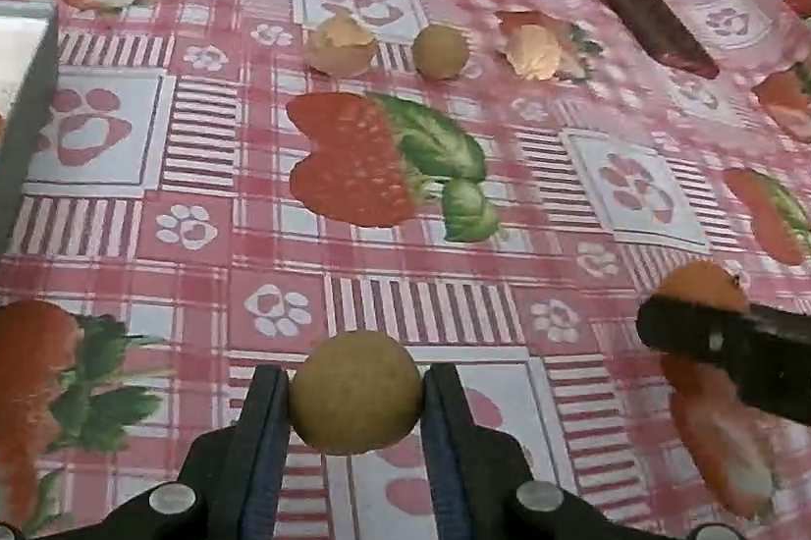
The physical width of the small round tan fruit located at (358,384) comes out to 1.0 inches.
